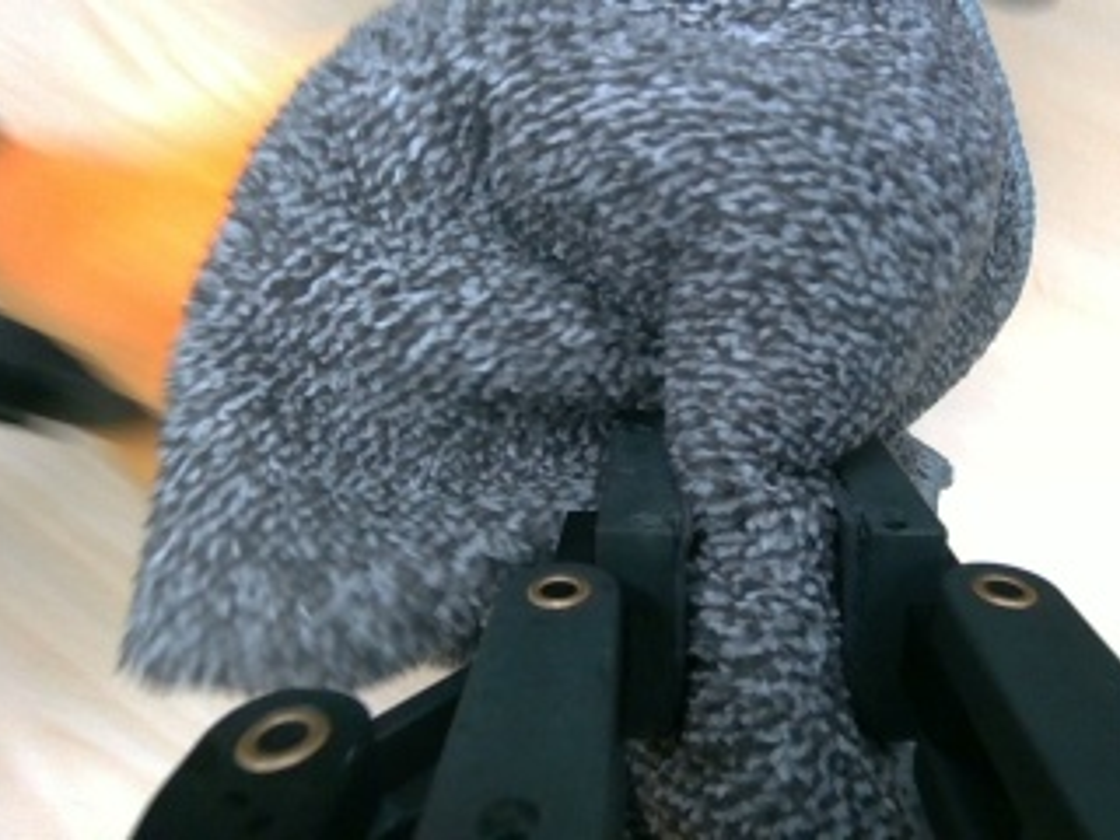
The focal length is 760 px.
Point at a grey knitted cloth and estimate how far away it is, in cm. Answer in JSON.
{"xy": [596, 204], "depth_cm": 8.1}
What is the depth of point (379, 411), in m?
0.087
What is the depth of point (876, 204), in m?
0.079
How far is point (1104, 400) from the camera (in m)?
0.242
